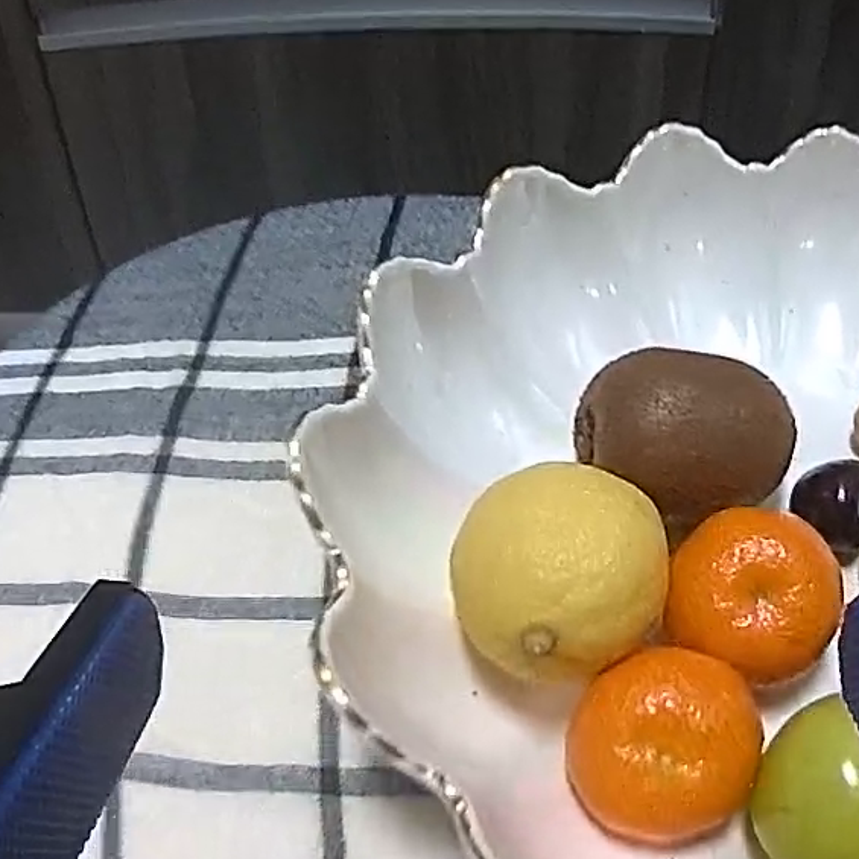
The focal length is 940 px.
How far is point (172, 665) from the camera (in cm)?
24.8
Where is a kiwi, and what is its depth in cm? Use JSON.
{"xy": [683, 418], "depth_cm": 24.5}
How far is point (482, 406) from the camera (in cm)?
28.6
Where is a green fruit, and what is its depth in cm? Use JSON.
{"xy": [827, 798], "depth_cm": 17.4}
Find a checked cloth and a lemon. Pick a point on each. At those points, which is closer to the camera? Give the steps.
Checked cloth: at (148, 491), depth ≈ 29.5 cm
Lemon: at (558, 570), depth ≈ 20.4 cm
Comparison: 20.4 < 29.5
Closer to the camera: lemon
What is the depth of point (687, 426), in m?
0.244
